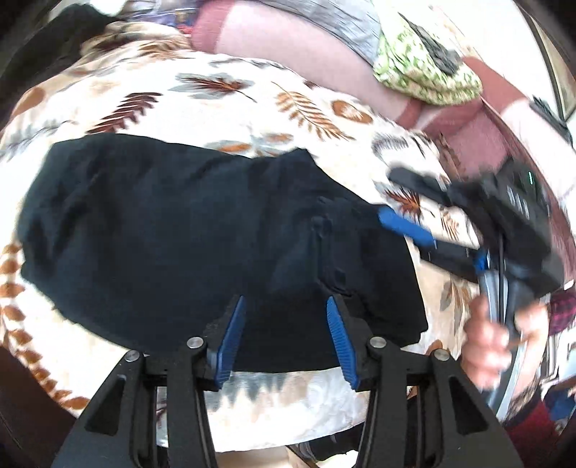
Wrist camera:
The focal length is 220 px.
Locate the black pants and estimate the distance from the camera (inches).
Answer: [202, 230], 6.5 in
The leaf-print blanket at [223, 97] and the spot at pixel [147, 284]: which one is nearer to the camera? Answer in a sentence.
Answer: Of the two, the leaf-print blanket at [223, 97] and the spot at pixel [147, 284], the one nearest the camera is the spot at pixel [147, 284].
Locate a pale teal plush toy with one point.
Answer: I don't see a pale teal plush toy.
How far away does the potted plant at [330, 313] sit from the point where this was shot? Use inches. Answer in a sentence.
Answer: There isn't a potted plant in this view.
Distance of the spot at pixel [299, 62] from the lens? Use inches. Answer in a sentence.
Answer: The distance between the lens and the spot at pixel [299, 62] is 17.9 in.
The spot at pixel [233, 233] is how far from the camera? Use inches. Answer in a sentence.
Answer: Looking through the camera, the spot at pixel [233, 233] is about 7.0 in away.
